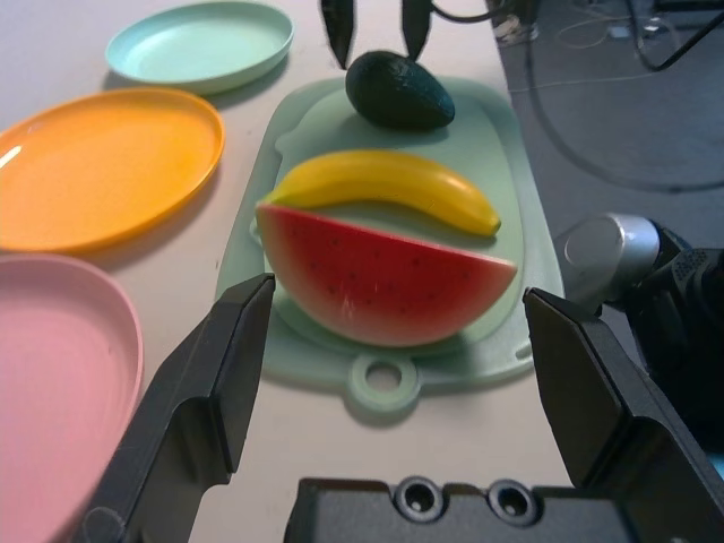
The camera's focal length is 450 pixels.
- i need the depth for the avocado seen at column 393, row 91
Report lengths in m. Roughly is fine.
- Maybe 0.37 m.
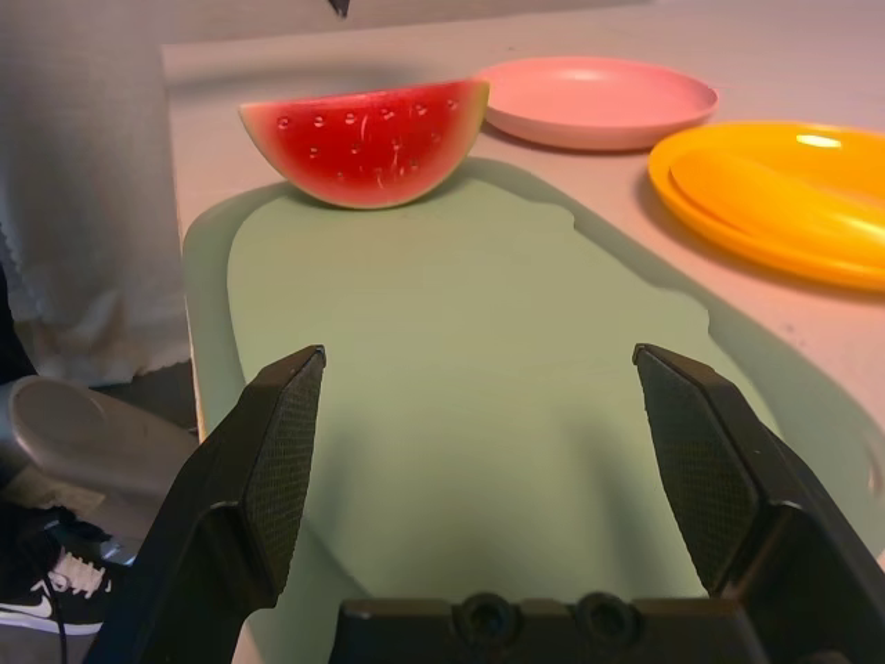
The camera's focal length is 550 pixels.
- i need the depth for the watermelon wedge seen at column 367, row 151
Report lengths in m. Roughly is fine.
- Maybe 0.29 m.
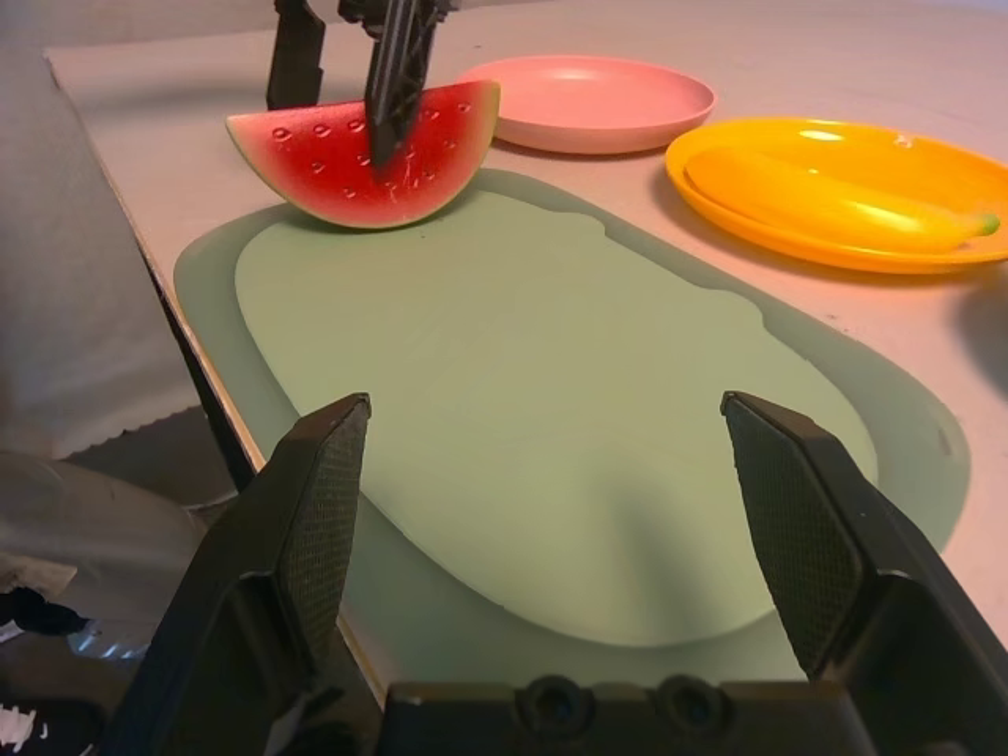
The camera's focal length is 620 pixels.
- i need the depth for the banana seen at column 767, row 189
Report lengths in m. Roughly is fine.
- Maybe 0.30 m.
